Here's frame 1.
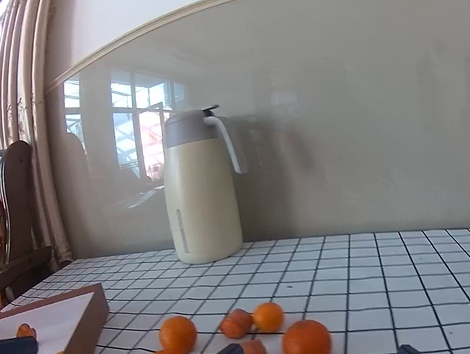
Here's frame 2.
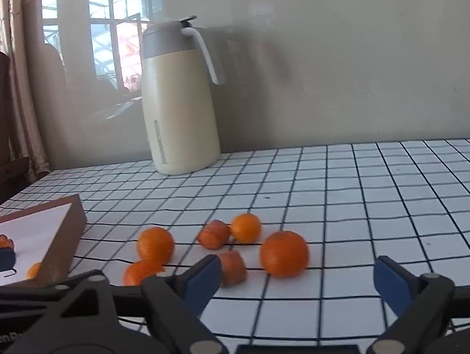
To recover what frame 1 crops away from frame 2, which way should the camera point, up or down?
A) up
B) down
B)

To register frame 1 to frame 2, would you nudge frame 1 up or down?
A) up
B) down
A)

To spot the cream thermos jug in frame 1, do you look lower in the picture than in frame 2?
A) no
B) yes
B)

